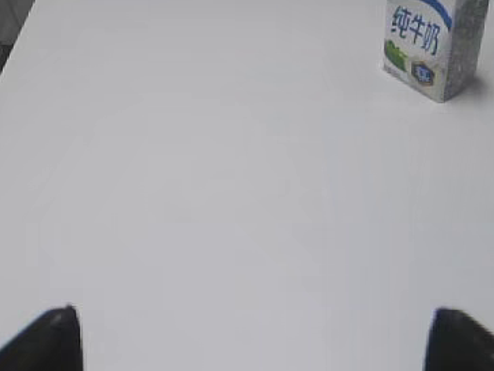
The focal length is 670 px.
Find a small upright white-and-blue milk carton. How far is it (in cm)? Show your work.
Pixel: (437, 15)
Edge pixels: (385, 7), (483, 25)
Size in pixels = √((483 - 385)² + (25 - 7)²) = 100 px
Real size ≈ 6.7 cm
Depth = focal length · real size / size in pixels = 670 · 6.7 / 100 = 44.9 cm
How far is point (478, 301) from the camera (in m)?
0.38
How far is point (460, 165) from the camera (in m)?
0.45
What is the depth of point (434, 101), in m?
0.49
